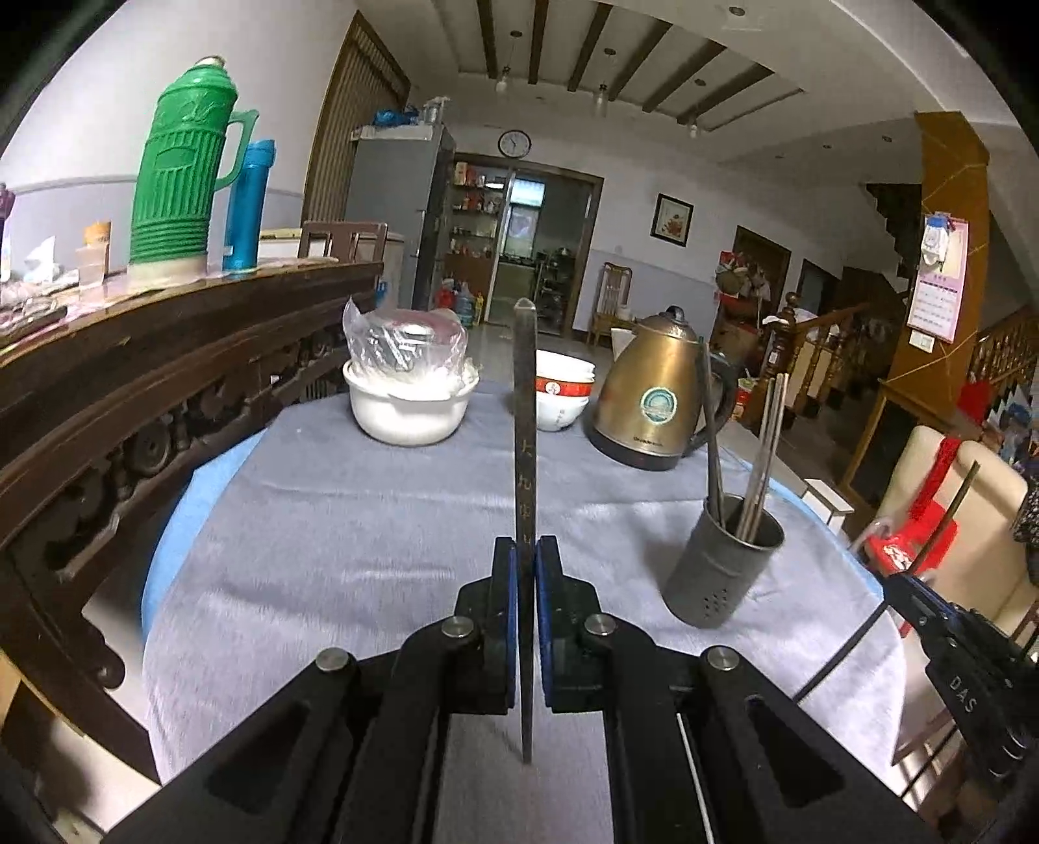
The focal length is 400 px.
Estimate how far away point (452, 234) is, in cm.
415.9
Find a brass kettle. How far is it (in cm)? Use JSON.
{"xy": [647, 411], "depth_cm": 52.7}
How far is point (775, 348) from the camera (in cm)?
269.2
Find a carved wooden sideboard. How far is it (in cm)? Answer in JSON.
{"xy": [221, 379], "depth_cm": 37.7}
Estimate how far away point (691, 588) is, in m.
0.298
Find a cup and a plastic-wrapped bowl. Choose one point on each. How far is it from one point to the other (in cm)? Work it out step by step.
Cup: pixel (564, 379), depth ~ 55.6 cm
Plastic-wrapped bowl: pixel (391, 420), depth ~ 46.2 cm
Difference across the image ~ 22.7 cm
Depth difference = 55.6 - 46.2 = 9.4 cm
Total distance = sqrt(difference across the image**2 + depth difference**2) = sqrt(22.7**2 + 9.4**2) = 24.6 cm
